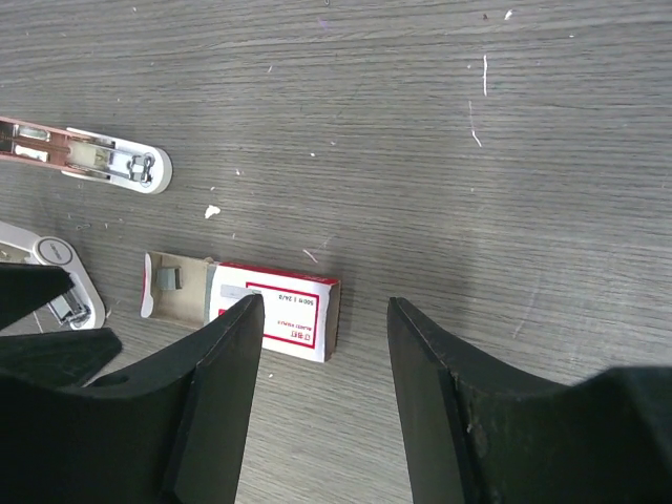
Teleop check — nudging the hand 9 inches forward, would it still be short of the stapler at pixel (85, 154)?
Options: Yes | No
No

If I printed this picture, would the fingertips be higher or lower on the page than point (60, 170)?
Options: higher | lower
lower

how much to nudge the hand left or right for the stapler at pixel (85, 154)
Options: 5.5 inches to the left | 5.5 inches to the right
5.5 inches to the left

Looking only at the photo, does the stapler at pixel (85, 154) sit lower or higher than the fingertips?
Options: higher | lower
higher

